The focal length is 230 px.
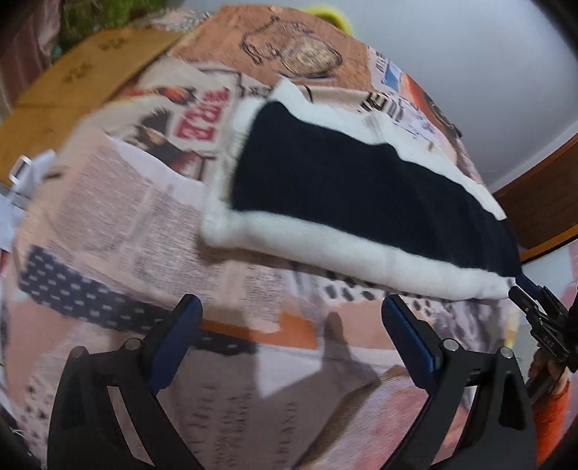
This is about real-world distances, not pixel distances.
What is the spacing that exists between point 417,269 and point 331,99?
10.26 inches

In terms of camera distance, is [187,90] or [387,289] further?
[187,90]

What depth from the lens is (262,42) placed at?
1.145ft

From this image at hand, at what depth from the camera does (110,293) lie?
110mm

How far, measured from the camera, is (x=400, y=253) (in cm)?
15.4

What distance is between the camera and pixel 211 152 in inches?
7.07

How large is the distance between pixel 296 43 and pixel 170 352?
1.797ft

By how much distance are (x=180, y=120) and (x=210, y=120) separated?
3.1cm

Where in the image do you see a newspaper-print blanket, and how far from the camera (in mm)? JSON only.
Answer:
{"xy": [143, 225], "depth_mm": 134}

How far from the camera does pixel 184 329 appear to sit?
0.278ft

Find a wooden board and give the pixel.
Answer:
(69, 91)

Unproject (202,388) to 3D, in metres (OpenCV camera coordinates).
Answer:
(-0.048, 0.084, 0.098)

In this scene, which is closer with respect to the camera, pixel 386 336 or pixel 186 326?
pixel 186 326

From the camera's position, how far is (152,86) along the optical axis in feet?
0.669

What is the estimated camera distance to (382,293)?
164 mm

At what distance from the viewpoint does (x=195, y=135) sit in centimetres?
17.9

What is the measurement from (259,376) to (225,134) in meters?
0.196

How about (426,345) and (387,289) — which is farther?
(387,289)

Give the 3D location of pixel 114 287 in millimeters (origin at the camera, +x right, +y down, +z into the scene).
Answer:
(-113, 34, 113)
